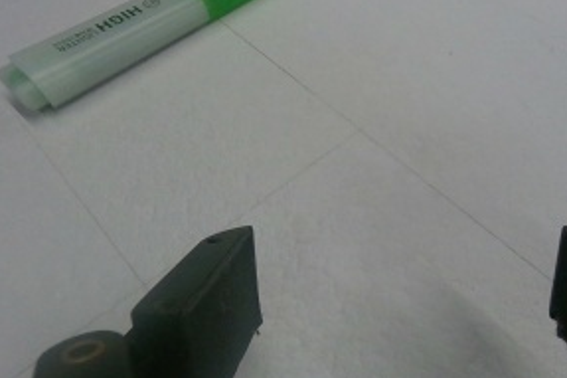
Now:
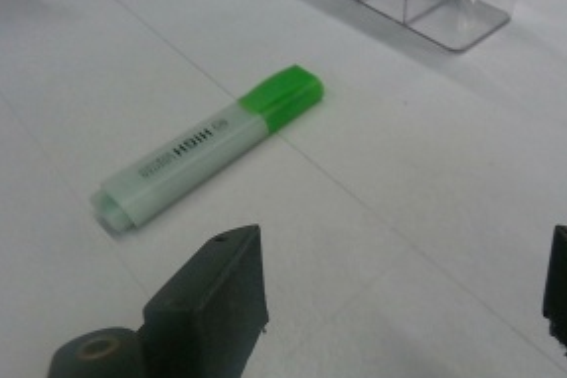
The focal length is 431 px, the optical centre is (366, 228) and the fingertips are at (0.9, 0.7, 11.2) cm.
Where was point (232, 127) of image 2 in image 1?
[164, 6]
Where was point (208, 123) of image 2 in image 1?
[138, 1]
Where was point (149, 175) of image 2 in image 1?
[66, 49]
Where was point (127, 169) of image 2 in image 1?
[41, 42]
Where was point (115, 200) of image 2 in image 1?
[28, 77]
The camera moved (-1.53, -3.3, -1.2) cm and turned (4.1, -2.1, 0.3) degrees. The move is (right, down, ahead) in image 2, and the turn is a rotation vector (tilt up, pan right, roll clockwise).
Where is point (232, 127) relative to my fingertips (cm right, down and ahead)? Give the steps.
In image 1: (164, 6)
Lens distortion: small
With the camera's turn undone = (164, 6) rotated by (-4.1, 2.1, -0.3) degrees = (188, 48)
Disparity in y = 48 - 127 = -79 px
Pixels from centre = 48 - 228 = -180 px
Depth = (focal length × move down - pixels from centre × move ahead) / disparity = (431 × (-3.3) - (-180) × (-1.2)) / (-79) = (-1422.3 - 216) / (-79) = -1638.3 / (-79) = 20.7 cm
Right of the camera = (x - centre x) × depth / focal length = (232 - 366) × 20.7 / 431 = -6.4 cm
Down from the camera = (y - centre y) × depth / focal length = (127 - 228) × 20.7 / 431 = -4.9 cm
From the fingertips = (right, down, depth) - fingertips = (-6.4, -4.9, 20.7) - (0.9, 0.7, 11.2) = (-7.3, -5.6, 9.5) cm
Between the fingers? no
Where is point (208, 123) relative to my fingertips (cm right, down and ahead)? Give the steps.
In image 1: (138, 1)
Lens distortion: small
With the camera's turn undone = (138, 1) rotated by (-4.1, 2.1, -0.3) degrees = (164, 44)
Disparity in y = 44 - 123 = -79 px
Pixels from centre = 44 - 228 = -184 px
Depth = (focal length × move down - pixels from centre × move ahead) / disparity = (431 × (-3.3) - (-184) × (-1.2)) / (-79) = (-1422.3 - 220.8) / (-79) = -1643.1 / (-79) = 20.8 cm
Right of the camera = (x - centre x) × depth / focal length = (208 - 366) × 20.8 / 431 = -7.6 cm
Down from the camera = (y - centre y) × depth / focal length = (123 - 228) × 20.8 / 431 = -5.1 cm
From the fingertips = (right, down, depth) - fingertips = (-7.6, -5.1, 20.8) - (0.9, 0.7, 11.2) = (-8.5, -5.8, 9.6) cm
Between the fingers? no
